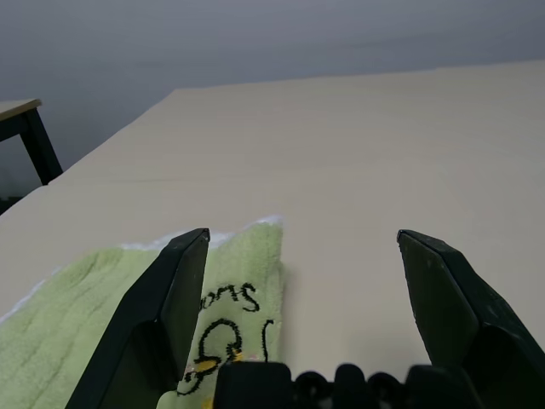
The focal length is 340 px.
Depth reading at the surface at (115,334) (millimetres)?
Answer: It's about 70 mm away.
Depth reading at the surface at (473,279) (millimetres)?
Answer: It's about 84 mm away.
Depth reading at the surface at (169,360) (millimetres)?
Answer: It's about 81 mm away.
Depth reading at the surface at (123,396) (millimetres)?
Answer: It's about 65 mm away.
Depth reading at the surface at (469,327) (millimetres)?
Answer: It's about 75 mm away.
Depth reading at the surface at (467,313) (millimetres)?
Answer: It's about 76 mm away.
